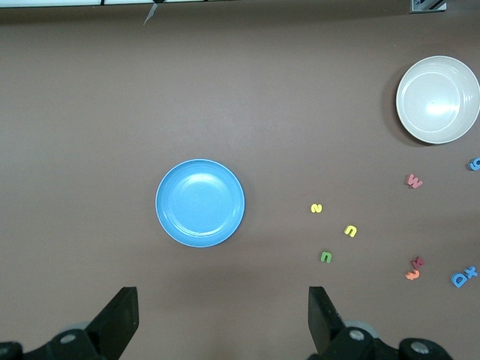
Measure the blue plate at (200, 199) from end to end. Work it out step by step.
Actual size ≈ 19.8 cm
Opposite edges: (200, 159), (200, 247)
Size in pixels = 247 - 159 = 88 px
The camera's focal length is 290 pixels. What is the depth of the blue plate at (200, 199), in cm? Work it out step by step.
Depth = focal length · actual size / size in pixels = 290 · 19.8 / 88 = 65.2 cm
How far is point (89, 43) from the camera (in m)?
0.646
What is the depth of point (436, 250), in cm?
69.7
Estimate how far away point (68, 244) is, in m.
0.668
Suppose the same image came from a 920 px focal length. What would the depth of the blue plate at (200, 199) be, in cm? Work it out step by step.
Depth = focal length · actual size / size in pixels = 920 · 19.8 / 88 = 207.0 cm
